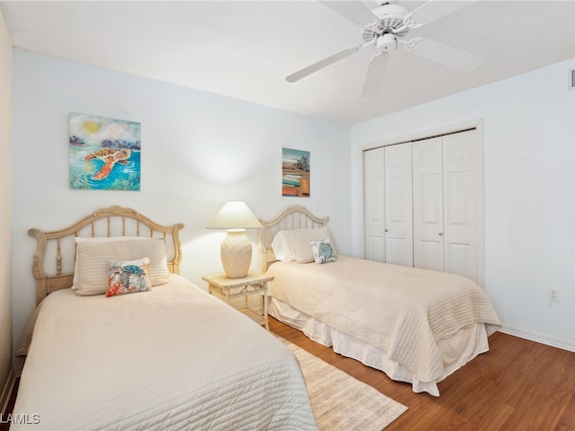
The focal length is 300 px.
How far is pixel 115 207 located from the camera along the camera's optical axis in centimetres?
260

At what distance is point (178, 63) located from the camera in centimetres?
250

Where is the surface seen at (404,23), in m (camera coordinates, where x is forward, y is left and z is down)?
(1.56, -0.61, -1.00)

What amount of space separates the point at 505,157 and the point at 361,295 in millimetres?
2026

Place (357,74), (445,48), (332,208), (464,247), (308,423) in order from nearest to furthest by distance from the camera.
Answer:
(308,423), (445,48), (357,74), (464,247), (332,208)

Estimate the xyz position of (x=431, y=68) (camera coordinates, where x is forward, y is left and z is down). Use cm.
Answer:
(262, -127, -129)

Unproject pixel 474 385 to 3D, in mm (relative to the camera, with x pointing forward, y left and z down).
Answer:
(2047, -1286, 1174)

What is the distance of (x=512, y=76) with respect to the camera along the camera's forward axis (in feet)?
9.27

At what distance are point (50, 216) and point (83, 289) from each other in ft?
2.29

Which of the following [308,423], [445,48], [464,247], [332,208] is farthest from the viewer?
[332,208]

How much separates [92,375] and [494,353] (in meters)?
2.87

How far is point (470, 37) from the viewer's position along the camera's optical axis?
7.02ft

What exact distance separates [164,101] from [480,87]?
3.17m

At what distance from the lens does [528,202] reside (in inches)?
109

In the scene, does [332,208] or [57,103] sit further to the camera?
[332,208]

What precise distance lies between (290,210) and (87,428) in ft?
9.74

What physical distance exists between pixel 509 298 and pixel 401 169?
72.9 inches

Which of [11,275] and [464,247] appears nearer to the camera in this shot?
[11,275]

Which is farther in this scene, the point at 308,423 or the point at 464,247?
the point at 464,247

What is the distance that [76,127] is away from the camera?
246 centimetres

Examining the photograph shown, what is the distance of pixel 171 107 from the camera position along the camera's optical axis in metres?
2.91

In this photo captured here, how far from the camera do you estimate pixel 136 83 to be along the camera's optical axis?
2732 millimetres

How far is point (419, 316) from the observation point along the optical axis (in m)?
2.04
